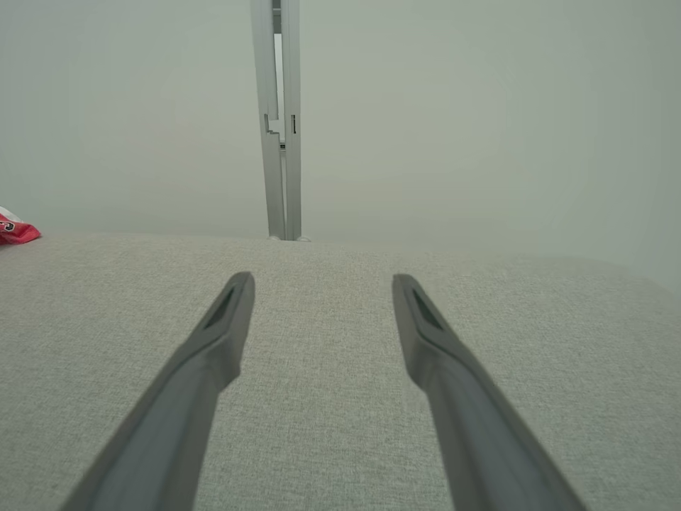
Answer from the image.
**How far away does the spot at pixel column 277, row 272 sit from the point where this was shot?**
39.6 centimeters

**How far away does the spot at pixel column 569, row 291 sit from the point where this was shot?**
40.4 centimeters

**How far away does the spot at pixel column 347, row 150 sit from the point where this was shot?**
71.0 centimeters

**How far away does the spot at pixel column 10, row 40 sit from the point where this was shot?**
61.8 centimeters

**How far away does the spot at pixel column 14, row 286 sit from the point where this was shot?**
34.6 centimeters

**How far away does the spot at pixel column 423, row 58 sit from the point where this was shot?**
63.4 centimeters

